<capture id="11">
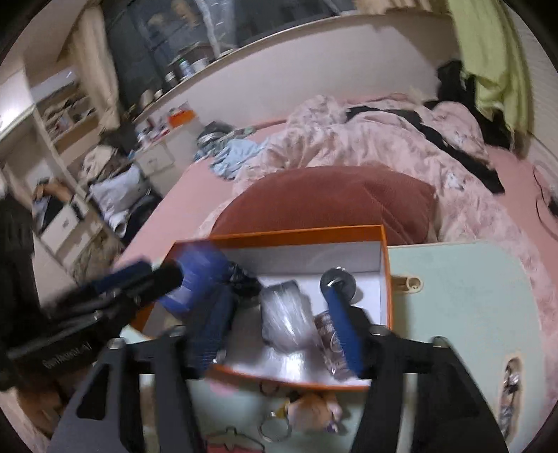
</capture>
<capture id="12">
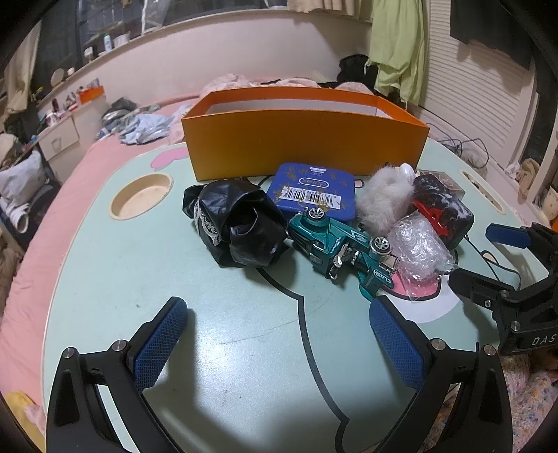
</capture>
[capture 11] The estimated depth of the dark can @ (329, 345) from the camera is 150 mm.
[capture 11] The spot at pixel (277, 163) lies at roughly 578 mm from the camera.
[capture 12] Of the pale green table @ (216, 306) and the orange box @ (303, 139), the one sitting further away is the orange box.
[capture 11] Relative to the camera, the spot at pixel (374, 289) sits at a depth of 188 mm.
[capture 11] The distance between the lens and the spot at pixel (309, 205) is 271 mm.
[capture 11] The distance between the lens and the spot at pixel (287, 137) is 559 mm.
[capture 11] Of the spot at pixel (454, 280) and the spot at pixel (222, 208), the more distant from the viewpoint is the spot at pixel (222, 208).
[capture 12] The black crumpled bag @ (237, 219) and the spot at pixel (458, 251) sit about 174 mm from each other.
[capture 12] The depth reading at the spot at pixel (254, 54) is 955 mm.
